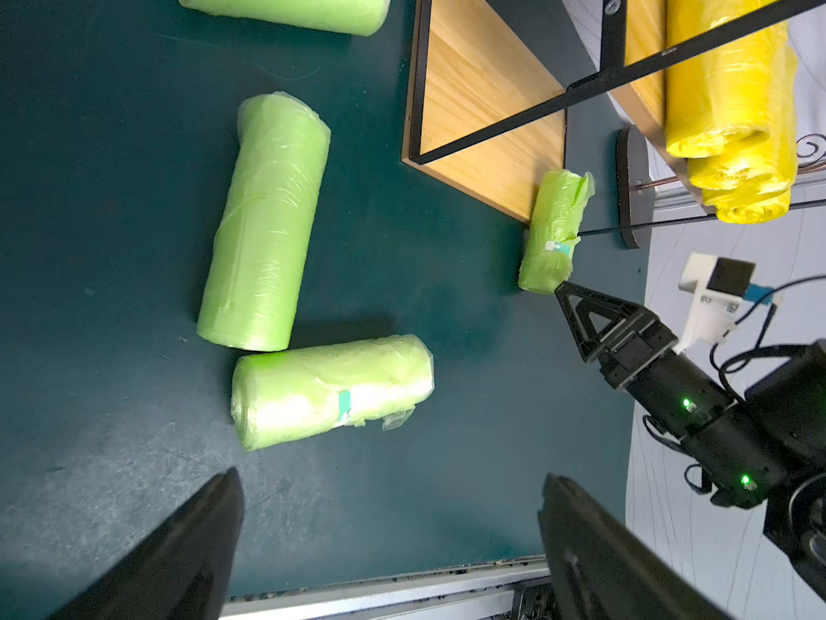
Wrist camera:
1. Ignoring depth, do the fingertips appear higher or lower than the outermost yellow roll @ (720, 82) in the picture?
The fingertips are lower in the picture.
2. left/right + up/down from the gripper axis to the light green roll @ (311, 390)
The in-plane displacement from the gripper axis to the light green roll @ (311, 390) amounts to 0.050m to the left and 0.051m down.
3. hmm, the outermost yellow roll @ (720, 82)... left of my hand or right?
Right, as far as I can tell.
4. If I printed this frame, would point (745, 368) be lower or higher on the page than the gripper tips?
In the frame, point (745, 368) appears higher than the gripper tips.
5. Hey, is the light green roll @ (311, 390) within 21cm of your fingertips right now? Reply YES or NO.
YES
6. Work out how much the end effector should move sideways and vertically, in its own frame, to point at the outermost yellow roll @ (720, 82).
Move the gripper 0.176m to the right and 0.101m up.
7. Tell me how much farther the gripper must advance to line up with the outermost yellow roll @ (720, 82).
About 0.153m, forward only.
